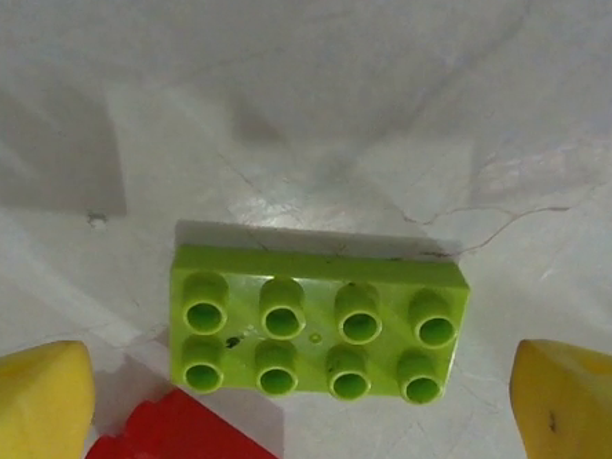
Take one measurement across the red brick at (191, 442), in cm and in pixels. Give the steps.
Real size ≈ 4.0 cm
Edge pixels: (95, 442), (257, 442)
Size in pixels = 257 - 95 = 162 px
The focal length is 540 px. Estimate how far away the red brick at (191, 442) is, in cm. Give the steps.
Distance = focal length · real size / size in pixels = 540 · 4.0 / 162 = 13.3 cm
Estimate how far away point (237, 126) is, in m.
0.110
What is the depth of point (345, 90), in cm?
10.7
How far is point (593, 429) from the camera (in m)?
0.069
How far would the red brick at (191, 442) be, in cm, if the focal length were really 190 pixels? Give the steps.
Distance = focal length · real size / size in pixels = 190 · 4.0 / 162 = 4.7 cm
